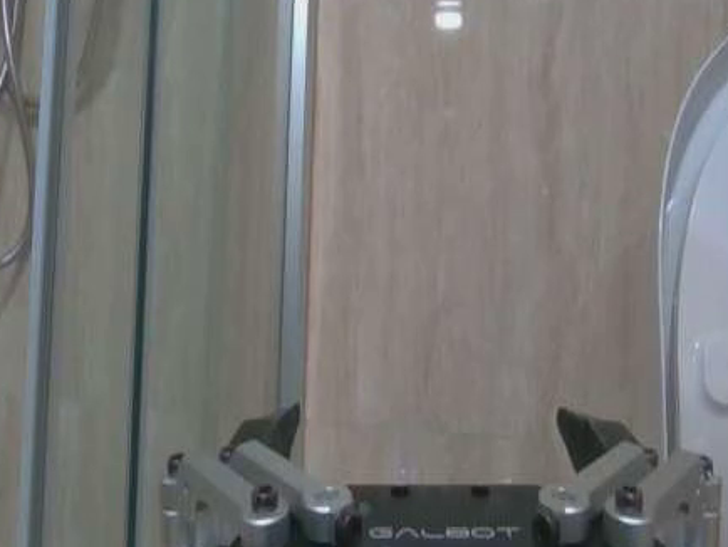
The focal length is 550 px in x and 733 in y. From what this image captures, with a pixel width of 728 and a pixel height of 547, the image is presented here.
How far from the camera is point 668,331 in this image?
0.449 metres

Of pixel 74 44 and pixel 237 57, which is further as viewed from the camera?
pixel 237 57

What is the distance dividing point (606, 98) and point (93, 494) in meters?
0.722

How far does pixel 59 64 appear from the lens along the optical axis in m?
0.391

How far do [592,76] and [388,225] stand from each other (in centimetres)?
34.3

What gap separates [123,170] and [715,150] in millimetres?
506

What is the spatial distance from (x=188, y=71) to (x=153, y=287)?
0.161 metres

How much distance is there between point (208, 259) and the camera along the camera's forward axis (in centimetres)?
57.3

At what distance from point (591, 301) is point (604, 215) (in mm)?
95

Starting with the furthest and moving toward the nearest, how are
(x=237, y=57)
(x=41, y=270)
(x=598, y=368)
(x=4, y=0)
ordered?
1. (x=4, y=0)
2. (x=598, y=368)
3. (x=237, y=57)
4. (x=41, y=270)

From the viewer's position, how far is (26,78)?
0.880 m

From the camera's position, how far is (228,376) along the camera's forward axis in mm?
646

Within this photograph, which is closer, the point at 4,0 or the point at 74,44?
the point at 74,44

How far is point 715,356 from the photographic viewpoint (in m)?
0.418

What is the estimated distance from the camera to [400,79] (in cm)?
81.0

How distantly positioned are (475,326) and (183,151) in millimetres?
438

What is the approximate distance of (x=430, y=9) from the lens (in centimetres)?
80.8

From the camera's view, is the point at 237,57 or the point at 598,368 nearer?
the point at 237,57

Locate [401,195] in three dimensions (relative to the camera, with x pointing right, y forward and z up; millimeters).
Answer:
(54, 797, 86)

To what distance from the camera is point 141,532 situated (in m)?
0.448

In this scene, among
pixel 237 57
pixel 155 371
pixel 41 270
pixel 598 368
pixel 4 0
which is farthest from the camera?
pixel 4 0

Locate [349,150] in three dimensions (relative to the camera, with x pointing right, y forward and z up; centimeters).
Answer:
(-2.2, 81.2, 13.8)

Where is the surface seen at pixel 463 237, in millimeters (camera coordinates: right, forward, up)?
(143, 780, 39)
